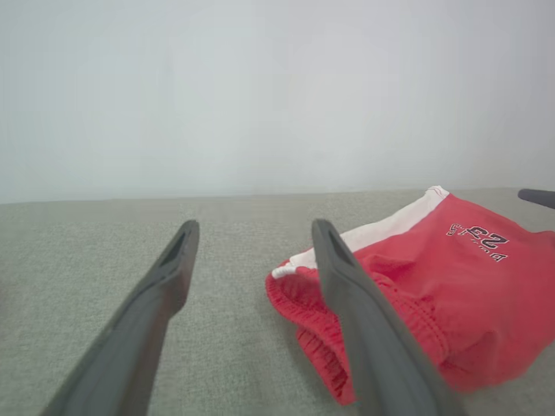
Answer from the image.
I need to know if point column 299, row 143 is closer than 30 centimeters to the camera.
No.
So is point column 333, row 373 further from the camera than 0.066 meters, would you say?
Yes.
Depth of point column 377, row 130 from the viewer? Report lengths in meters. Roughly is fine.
It's about 0.57 meters away.
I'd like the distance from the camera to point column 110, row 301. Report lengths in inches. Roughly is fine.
I'd estimate 8 inches.
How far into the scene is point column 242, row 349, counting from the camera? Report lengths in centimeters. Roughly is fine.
Depth: 18 centimeters.
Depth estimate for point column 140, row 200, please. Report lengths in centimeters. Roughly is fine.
Estimated at 34 centimeters.
